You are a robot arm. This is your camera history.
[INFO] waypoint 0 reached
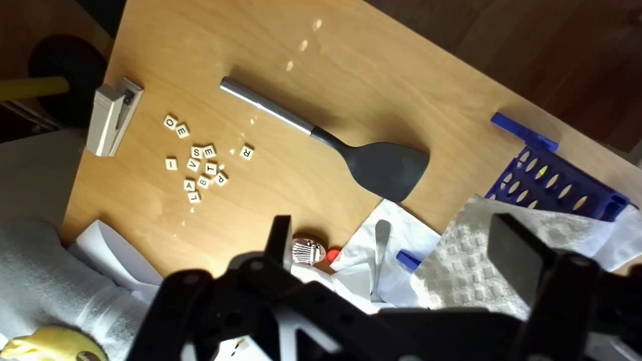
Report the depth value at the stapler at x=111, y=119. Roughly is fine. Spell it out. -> Fifty-eight centimetres.
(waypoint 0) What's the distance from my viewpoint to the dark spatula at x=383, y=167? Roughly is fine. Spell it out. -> Fifty-five centimetres.
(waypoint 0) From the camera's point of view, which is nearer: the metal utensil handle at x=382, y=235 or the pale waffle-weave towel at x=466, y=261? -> The pale waffle-weave towel.
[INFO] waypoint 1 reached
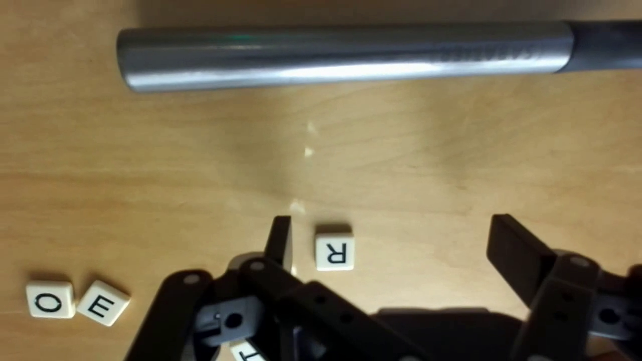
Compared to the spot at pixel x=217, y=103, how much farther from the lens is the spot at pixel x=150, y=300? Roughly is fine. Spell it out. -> Three centimetres.
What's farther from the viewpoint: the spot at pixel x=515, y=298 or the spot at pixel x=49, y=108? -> The spot at pixel x=515, y=298.
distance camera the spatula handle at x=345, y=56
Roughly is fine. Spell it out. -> Thirteen centimetres.
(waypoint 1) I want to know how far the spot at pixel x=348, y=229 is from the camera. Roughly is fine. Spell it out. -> Seventeen centimetres.
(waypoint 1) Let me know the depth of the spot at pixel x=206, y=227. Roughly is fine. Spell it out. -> Seventeen centimetres.
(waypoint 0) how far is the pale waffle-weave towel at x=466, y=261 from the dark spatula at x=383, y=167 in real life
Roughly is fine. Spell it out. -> Twenty-one centimetres.
